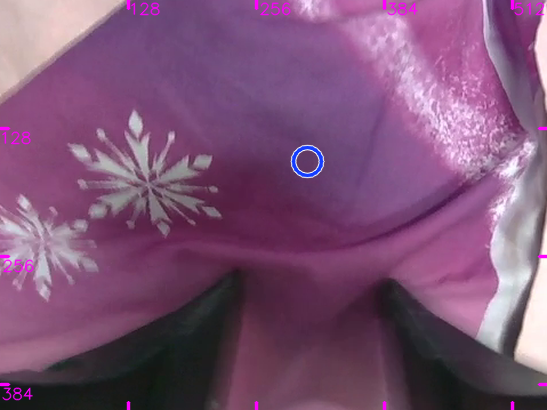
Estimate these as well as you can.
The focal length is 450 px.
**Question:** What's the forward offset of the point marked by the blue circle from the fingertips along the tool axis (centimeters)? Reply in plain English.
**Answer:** Along the gripper's pointing direction, the point marked by the blue circle lies ahead of the fingertips by 2.2 cm.

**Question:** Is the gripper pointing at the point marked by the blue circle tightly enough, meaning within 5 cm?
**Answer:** Yes.

